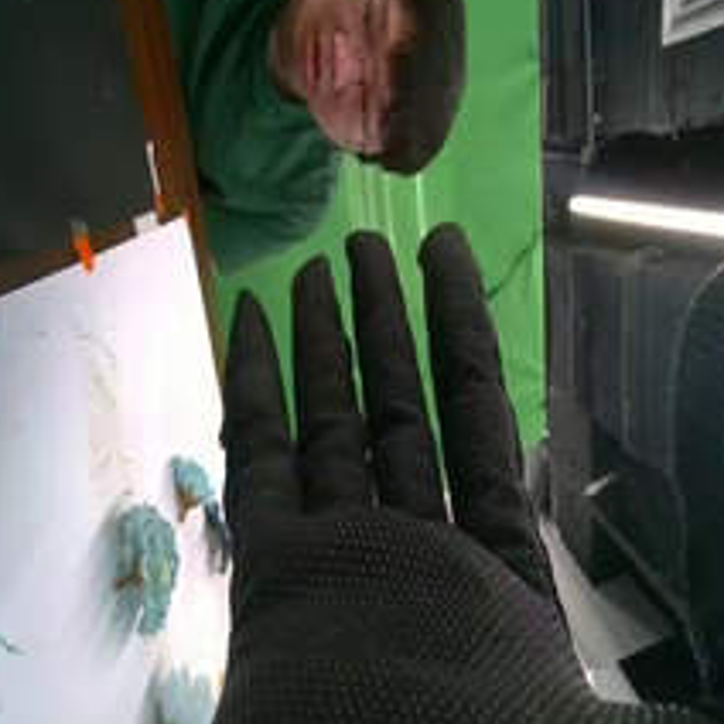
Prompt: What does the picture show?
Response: A black-gloved hand is held out beside a white surface with blue-green ruffled objects, with a person in front of a green backdrop.

Prompt: farther from camera: the ruffled bluish flower at (148, 565) or the smaller bloom at (189, 483)?
Response: The smaller bloom

Prompt: Estimate the distance from the camera to pixel (513, 8).
Response: 1.441 m

Prompt: Along the viewing direction, how far away is pixel (83, 182)?
Response: 0.241 m

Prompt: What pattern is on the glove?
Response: Small, light dots

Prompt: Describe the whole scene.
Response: The view appears turned on its side, with a dark gloved hand filling the lower middle. A white surface on the left holds several ruffled blue-green objects, and orange-tipped clips or markers are at its edge. Behind the hand are a person in a green top, a bright green backdrop and a dark area with a glowing light tube.

Prompt: In three-dimensional space, how far apart are pixel (619, 575) and pixel (83, 182)?
Response: 4.595 m

